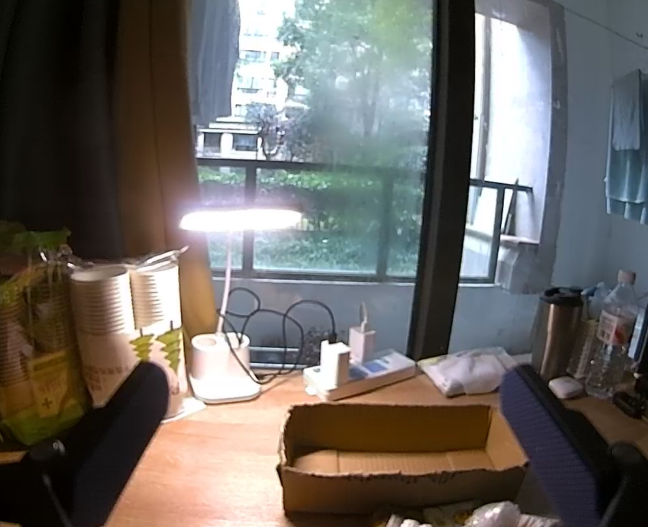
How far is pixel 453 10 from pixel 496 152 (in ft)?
2.436

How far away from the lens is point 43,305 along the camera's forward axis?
14.59 inches

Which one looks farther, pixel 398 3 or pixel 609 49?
pixel 609 49

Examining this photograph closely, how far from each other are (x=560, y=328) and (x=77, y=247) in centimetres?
80.0

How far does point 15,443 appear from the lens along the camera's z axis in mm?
345

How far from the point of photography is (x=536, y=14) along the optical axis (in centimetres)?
113.7

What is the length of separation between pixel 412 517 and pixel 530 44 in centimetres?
156.9

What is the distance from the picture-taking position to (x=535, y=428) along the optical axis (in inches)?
3.33

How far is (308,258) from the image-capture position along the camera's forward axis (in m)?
0.782

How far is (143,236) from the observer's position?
54.1 centimetres

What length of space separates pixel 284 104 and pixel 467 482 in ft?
2.178

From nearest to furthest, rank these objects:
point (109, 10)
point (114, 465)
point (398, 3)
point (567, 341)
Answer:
point (114, 465) → point (109, 10) → point (567, 341) → point (398, 3)

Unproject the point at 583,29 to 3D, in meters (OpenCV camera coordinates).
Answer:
(1.051, -0.944, 1.162)

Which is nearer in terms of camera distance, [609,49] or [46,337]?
[46,337]

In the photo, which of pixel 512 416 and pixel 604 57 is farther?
pixel 604 57

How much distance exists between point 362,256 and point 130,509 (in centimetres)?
61.8

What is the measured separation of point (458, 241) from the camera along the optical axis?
2.494ft

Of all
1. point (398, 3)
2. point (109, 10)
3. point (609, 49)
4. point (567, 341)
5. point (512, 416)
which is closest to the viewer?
point (512, 416)

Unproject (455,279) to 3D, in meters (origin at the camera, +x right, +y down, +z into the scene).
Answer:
(0.264, 0.033, 0.777)

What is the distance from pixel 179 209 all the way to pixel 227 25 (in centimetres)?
36.3

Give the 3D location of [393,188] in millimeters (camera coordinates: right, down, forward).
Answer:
(138, -149, 780)

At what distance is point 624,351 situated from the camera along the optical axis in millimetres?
526

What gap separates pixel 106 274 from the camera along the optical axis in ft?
1.336
